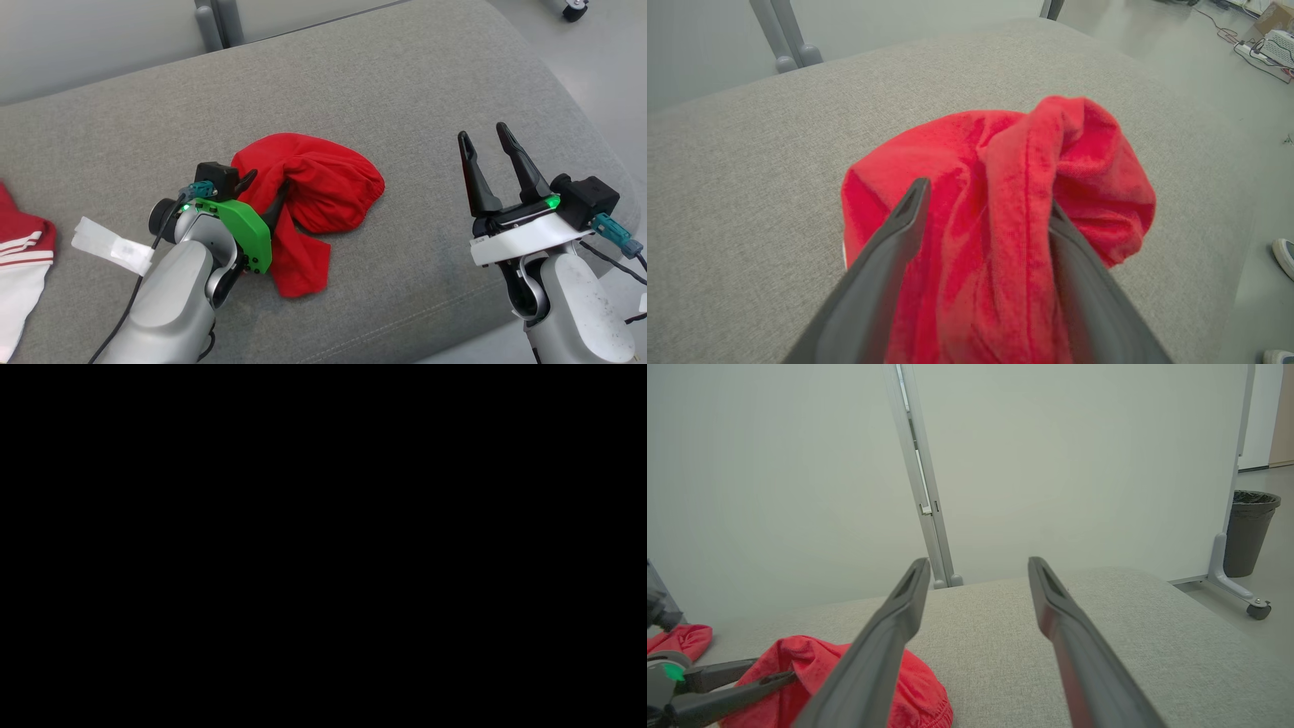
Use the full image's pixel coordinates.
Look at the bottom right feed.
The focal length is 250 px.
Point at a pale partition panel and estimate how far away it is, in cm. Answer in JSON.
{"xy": [1051, 465], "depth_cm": 70.5}
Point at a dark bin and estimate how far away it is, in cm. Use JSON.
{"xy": [1251, 531], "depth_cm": 77.0}
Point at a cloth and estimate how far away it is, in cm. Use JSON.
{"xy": [922, 692], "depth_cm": 21.3}
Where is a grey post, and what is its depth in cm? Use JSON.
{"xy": [919, 491], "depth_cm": 71.9}
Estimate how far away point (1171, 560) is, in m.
0.797
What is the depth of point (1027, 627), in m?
0.340
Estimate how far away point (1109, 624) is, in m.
0.322
